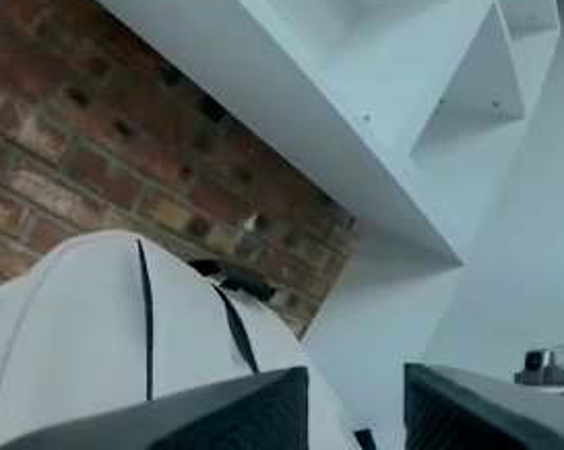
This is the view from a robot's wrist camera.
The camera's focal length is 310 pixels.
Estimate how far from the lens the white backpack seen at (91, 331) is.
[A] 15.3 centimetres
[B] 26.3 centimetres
[A]
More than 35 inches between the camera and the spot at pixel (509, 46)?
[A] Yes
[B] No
[B]
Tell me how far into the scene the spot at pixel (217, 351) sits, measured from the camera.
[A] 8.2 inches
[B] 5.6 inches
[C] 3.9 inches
[A]
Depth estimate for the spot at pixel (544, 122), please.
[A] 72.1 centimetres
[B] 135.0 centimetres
[A]
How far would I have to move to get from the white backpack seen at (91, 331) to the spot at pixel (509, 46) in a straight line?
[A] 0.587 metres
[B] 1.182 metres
[A]
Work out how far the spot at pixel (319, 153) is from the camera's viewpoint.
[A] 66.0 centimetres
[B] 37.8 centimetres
[B]
